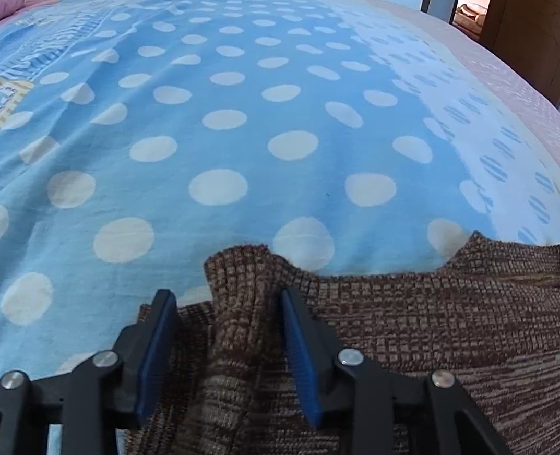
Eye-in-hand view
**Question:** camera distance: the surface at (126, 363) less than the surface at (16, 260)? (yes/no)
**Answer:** yes

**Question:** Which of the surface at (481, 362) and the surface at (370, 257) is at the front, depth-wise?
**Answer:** surface at (481, 362)

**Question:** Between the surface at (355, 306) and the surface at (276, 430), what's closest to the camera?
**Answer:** surface at (276, 430)

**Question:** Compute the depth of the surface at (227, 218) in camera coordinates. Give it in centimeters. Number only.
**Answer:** 15.5

